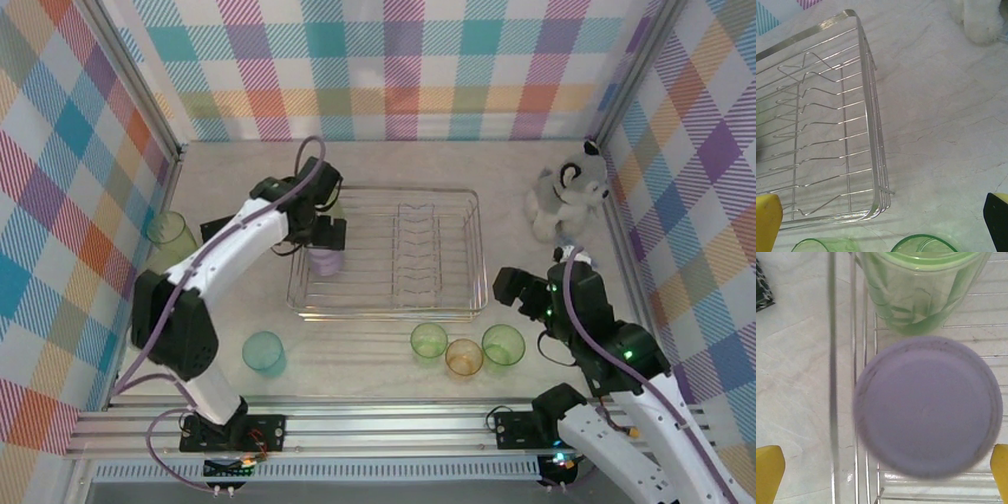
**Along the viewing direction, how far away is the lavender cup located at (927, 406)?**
Approx. 3.1 inches

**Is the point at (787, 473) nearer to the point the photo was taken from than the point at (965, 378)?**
No

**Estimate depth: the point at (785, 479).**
Approx. 10.1 inches

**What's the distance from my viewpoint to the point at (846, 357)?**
Approx. 9.5 inches

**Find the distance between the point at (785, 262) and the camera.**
Approx. 9.5 inches

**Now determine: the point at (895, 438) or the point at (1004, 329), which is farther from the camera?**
The point at (1004, 329)

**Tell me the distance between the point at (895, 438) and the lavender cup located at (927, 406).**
Approx. 0.7 inches

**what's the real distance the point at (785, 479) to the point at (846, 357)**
Approx. 6.8 inches

